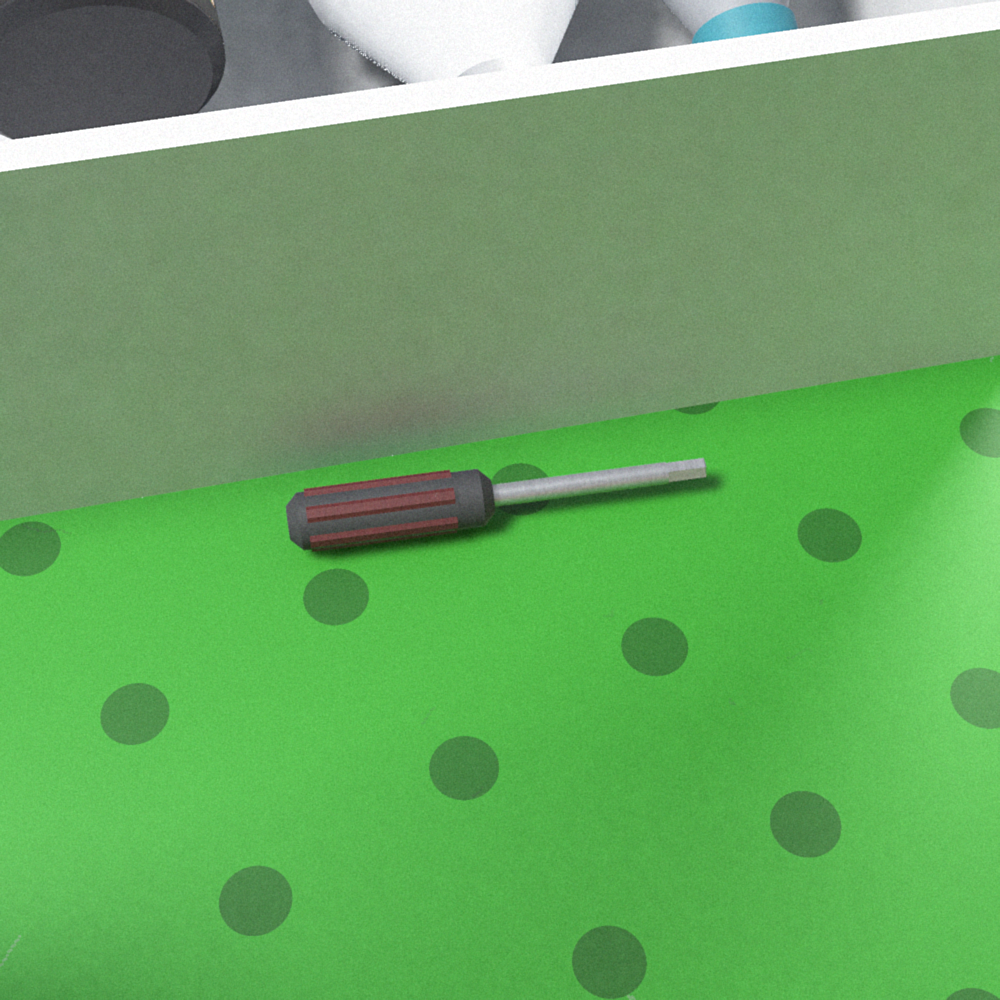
Operator: Guess how far the screwdriver at pixel x=445, y=502 is from the lens. Give it in m. Roughly is fine.
Robot: 0.43 m
Operator: What's the camera depth reading for the spot at x=750, y=114 (m)? Roughly is fine.
Robot: 0.37 m
Operator: Give the depth of the spot at x=704, y=36 relative to the camera. Give it in m. Roughly is fine.
Robot: 0.48 m
Operator: Quick one: depth of the spot at x=270, y=181 (m)? Roughly is fine.
Robot: 0.36 m
